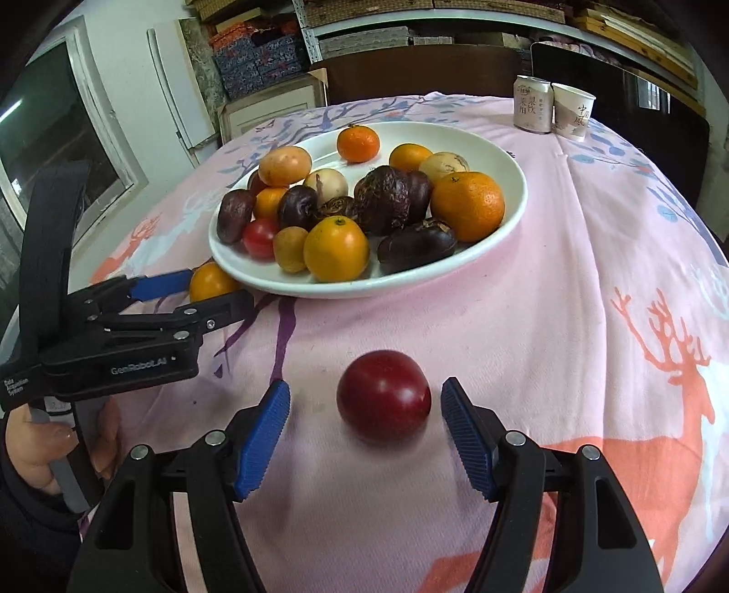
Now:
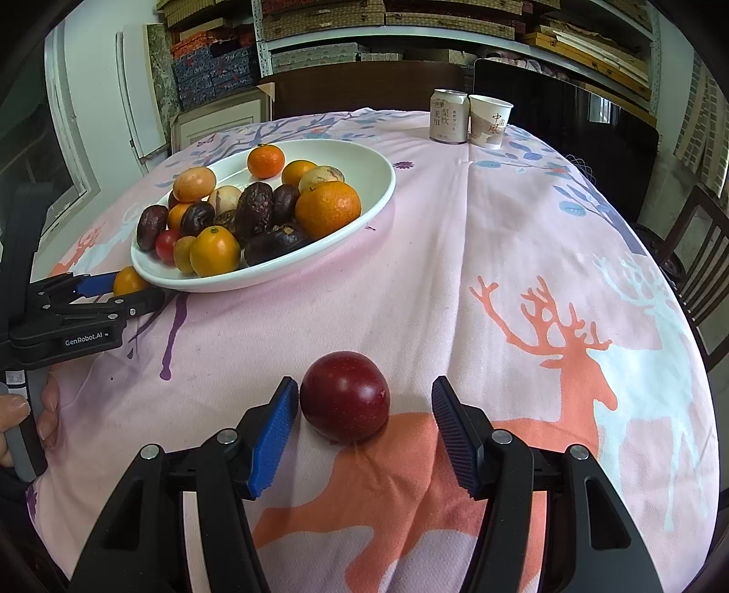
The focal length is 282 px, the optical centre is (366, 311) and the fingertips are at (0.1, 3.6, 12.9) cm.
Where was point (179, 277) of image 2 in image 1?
[282, 277]
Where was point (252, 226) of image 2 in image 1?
[389, 218]
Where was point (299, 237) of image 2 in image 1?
[454, 237]
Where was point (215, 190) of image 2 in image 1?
[313, 173]
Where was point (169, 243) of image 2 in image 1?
[262, 235]
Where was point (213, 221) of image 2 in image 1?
[319, 209]
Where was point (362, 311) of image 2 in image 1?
[518, 324]
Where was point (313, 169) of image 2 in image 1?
[434, 155]
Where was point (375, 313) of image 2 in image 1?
[532, 326]
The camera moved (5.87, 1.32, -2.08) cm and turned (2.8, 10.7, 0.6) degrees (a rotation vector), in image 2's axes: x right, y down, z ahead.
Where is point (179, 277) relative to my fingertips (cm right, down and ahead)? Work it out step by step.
Match in image 1: (282, 277)
Lens distortion: too large to triangulate
Estimated depth ≈ 18.5 cm
Right of the camera ≈ -14.7 cm
Down from the camera ≈ -2.7 cm
Offset = (right, down, depth) - fingertips = (-14.7, -2.7, 18.5) - (0.1, 3.6, 12.9) = (-14.8, -6.3, 5.6) cm
Between the fingers? no
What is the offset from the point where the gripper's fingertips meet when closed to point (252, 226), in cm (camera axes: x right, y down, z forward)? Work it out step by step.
Match in image 1: (389, 218)
Lens distortion: too large to triangulate
Estimated depth ≈ 16.8 cm
Right of the camera ≈ -7.5 cm
Down from the camera ≈ -5.6 cm
Offset = (right, down, depth) - fingertips = (-7.5, -5.6, 16.8) - (0.1, 3.6, 12.9) = (-7.6, -9.2, 3.9) cm
Between the fingers? no
